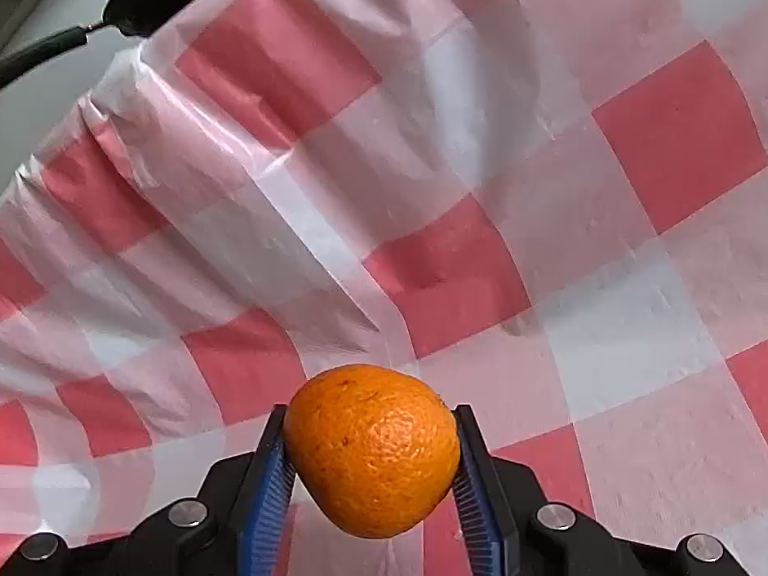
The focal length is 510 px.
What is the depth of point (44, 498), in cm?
27.3
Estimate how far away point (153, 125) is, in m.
0.160
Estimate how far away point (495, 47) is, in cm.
14.5
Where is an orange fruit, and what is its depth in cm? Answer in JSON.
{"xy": [370, 438], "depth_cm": 9.8}
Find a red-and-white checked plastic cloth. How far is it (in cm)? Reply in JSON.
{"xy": [624, 129], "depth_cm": 15.3}
